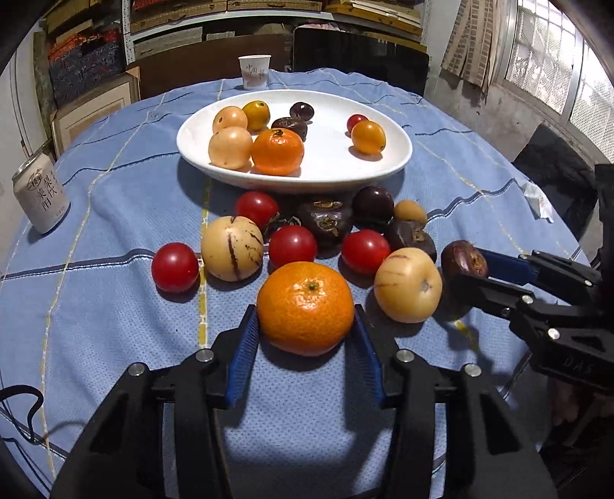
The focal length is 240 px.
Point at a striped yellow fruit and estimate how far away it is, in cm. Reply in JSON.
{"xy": [231, 248], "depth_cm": 12.5}
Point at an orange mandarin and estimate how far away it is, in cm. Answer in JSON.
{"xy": [306, 307], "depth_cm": 9.7}
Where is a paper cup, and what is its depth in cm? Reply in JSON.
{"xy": [254, 72], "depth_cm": 39.6}
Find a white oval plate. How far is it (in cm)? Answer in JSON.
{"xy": [326, 154], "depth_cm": 23.4}
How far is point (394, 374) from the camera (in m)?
0.069
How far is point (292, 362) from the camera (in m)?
0.115
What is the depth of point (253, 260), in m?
0.134
